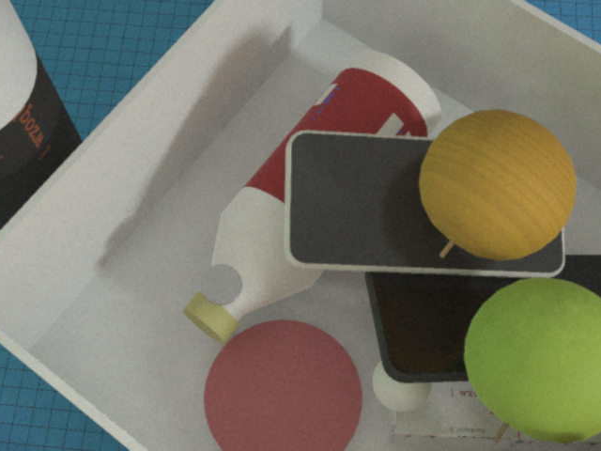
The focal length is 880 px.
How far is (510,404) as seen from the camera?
0.386 metres

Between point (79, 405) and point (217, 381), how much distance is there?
0.419 feet

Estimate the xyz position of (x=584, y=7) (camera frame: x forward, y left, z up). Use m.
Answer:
(0.607, -0.194, 0.149)

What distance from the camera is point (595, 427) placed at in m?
0.385

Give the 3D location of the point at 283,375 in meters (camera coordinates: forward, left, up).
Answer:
(0.507, 0.010, -0.086)

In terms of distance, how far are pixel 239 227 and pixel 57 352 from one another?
0.137 meters

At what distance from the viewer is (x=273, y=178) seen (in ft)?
1.603

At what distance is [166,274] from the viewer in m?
0.534

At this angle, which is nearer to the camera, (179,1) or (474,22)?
(474,22)

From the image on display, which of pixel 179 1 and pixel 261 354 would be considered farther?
pixel 179 1

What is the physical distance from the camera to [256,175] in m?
0.501

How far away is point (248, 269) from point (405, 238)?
0.282ft

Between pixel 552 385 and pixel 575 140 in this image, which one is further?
pixel 575 140

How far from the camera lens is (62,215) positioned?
0.454 metres

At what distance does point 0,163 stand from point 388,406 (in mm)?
229

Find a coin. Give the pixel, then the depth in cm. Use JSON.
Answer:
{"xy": [221, 285], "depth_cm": 47.4}

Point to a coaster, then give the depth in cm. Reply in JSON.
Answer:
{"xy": [283, 391], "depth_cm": 50.4}

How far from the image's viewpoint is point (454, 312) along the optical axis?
46.1cm

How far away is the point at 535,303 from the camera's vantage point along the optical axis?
0.387 metres
